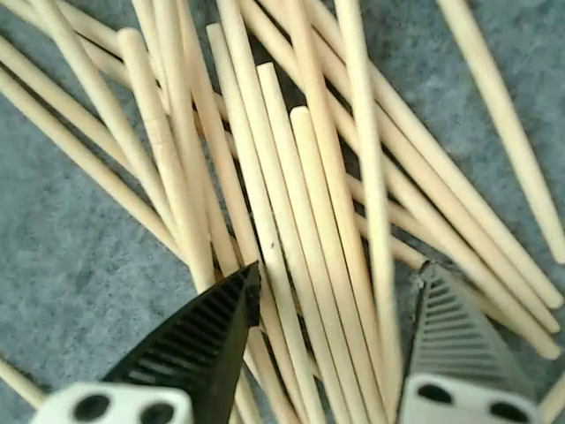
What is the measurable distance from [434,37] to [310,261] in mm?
73

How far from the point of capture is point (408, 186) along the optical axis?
0.392ft

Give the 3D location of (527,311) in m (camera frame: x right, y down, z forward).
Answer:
(0.079, 0.032, 0.129)

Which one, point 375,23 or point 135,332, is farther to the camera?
point 135,332

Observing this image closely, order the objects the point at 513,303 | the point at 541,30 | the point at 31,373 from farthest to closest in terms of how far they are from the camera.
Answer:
the point at 31,373 > the point at 513,303 > the point at 541,30

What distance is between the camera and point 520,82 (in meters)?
0.11

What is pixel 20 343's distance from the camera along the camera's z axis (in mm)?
154

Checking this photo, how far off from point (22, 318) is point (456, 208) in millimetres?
158

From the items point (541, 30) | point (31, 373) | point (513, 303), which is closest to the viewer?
point (541, 30)

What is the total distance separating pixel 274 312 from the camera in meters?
0.14

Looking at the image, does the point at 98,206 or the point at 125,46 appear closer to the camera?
the point at 125,46

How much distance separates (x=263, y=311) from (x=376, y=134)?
0.224ft

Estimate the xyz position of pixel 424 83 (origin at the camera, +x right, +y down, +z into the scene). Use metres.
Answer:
(0.039, -0.036, 0.111)

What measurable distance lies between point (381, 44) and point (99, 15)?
3.18 inches

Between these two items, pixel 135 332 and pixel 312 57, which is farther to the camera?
pixel 135 332

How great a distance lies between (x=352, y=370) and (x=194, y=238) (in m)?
0.07

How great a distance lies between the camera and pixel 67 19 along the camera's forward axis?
0.11 meters

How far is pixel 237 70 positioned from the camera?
113mm

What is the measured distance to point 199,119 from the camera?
0.12 m

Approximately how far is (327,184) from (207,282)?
0.05 metres

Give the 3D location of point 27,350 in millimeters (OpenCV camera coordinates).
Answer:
(-99, 54, 155)

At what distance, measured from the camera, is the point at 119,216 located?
132 mm

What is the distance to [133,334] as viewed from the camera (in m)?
0.15
